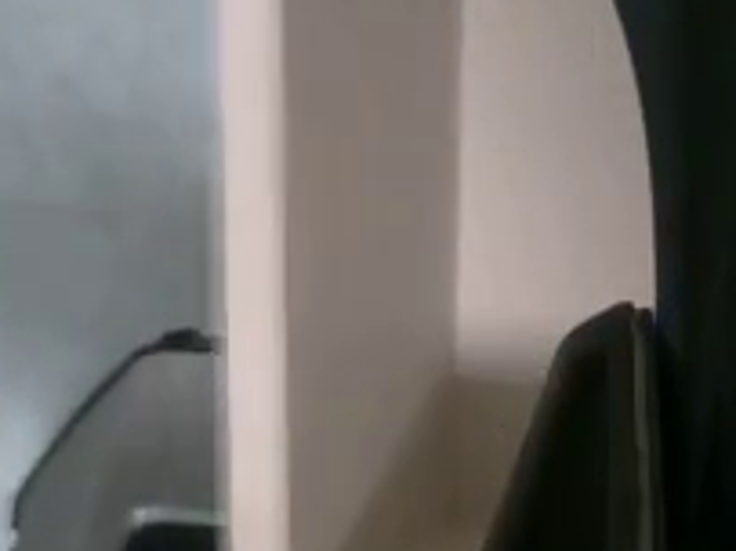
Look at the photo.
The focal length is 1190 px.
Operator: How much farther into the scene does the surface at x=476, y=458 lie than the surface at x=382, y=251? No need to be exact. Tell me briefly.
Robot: The surface at x=476, y=458 is 0.06 meters farther back.
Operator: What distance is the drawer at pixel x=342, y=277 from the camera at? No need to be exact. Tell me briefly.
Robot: It's about 0.36 meters away.
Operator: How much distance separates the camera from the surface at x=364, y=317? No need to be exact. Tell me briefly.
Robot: I'd say 0.37 meters.
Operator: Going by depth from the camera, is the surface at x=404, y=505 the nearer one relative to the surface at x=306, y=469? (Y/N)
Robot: N
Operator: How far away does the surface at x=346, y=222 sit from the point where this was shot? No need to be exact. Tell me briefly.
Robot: The camera is 0.36 meters from the surface at x=346, y=222.
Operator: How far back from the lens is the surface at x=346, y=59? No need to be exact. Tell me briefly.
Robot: 0.35 meters from the camera.
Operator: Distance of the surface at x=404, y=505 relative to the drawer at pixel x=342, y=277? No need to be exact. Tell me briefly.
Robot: It comes to 0.09 meters.
